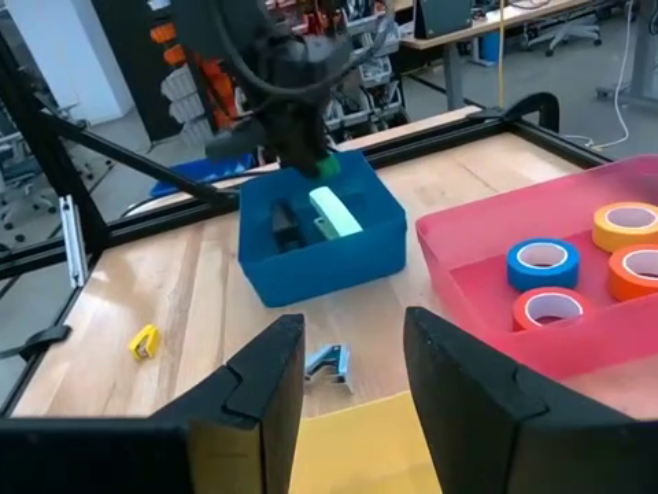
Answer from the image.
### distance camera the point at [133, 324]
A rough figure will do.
about 53 cm

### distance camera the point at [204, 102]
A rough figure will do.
about 258 cm

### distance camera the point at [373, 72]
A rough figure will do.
about 224 cm

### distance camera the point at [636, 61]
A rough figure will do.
about 270 cm

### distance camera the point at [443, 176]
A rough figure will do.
about 68 cm

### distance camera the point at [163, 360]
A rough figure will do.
about 46 cm

